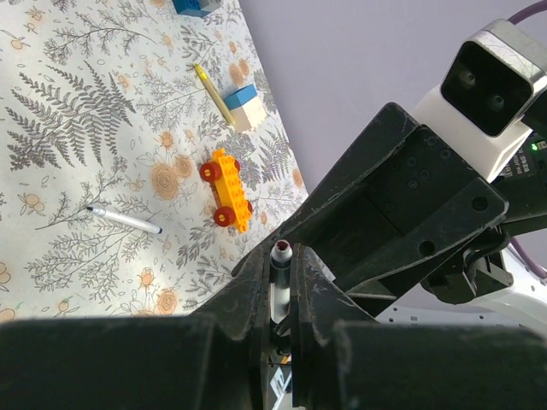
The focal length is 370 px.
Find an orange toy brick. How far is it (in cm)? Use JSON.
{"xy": [220, 170], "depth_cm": 50.0}
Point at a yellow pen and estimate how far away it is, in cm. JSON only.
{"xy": [217, 98], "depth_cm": 55.9}
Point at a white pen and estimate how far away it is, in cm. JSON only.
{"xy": [121, 218], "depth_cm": 37.0}
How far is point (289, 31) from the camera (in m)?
0.708
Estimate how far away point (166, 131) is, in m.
0.460
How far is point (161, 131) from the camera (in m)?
0.452
